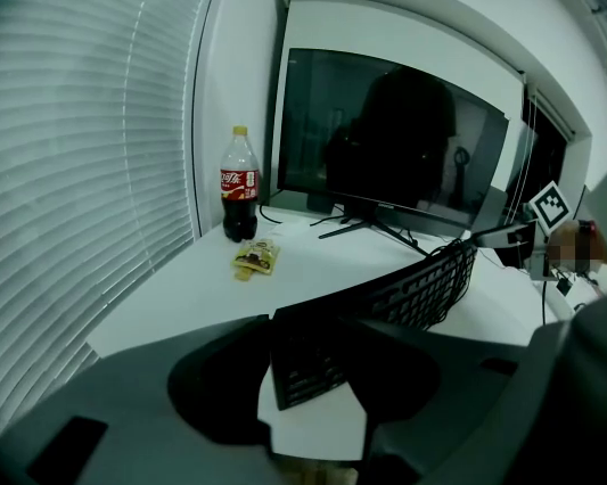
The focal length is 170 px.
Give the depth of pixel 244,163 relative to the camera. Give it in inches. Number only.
12.4
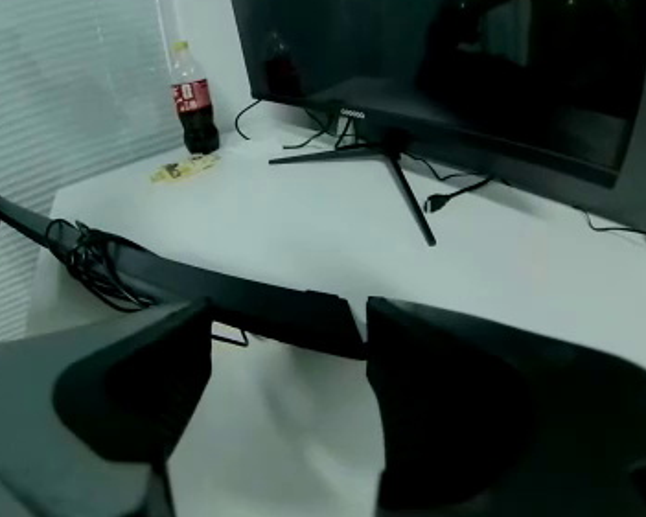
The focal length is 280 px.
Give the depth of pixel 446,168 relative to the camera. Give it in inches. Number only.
17.0
